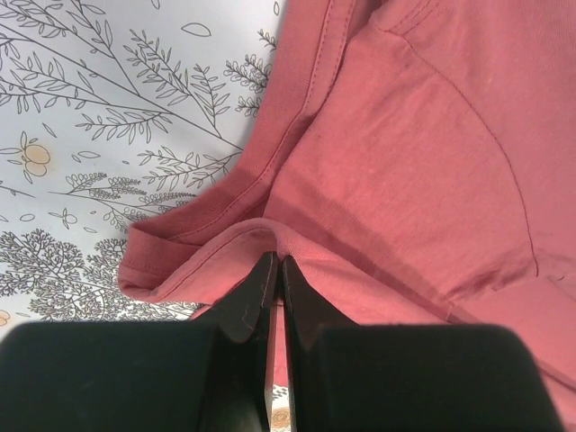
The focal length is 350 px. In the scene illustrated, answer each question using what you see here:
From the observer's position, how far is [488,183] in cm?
21.2

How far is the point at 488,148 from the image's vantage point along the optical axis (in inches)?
7.80

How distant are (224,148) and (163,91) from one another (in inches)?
1.50

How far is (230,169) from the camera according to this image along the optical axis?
7.14 inches

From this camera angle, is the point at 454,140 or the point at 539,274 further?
the point at 539,274

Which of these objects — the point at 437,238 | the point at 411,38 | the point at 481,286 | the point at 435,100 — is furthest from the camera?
the point at 481,286

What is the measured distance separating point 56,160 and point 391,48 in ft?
0.527

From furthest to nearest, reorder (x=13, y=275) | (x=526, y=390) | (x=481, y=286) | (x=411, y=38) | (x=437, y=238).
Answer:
(x=481, y=286) > (x=437, y=238) > (x=13, y=275) > (x=411, y=38) > (x=526, y=390)

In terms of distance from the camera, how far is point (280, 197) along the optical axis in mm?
186

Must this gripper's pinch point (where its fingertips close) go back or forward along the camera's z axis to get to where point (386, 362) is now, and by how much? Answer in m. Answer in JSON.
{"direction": "back", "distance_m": 0.118}

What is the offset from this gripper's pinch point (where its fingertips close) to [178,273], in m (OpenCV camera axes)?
(-0.051, 0.010, 0.031)

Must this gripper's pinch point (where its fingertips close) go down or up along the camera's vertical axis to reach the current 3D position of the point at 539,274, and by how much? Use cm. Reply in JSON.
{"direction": "down", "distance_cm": 2.4}

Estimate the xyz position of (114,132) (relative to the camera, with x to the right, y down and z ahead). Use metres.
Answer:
(-0.076, -0.040, 0.161)

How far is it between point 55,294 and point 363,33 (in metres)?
0.218

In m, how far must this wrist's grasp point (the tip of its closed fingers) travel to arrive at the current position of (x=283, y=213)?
0.049

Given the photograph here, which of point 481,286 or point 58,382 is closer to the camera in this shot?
point 58,382

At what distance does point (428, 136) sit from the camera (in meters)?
0.187

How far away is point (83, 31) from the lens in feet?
0.448

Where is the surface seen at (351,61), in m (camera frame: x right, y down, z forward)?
(0.031, -0.069, 0.153)

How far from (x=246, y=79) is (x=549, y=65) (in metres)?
0.153

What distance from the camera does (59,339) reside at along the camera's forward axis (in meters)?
0.032

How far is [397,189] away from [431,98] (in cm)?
5.2

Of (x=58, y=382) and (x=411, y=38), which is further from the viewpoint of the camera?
(x=411, y=38)

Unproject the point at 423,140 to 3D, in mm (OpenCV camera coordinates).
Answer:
(76, -42, 188)

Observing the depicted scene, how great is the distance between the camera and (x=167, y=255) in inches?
7.72

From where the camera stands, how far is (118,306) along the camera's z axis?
8.74 inches
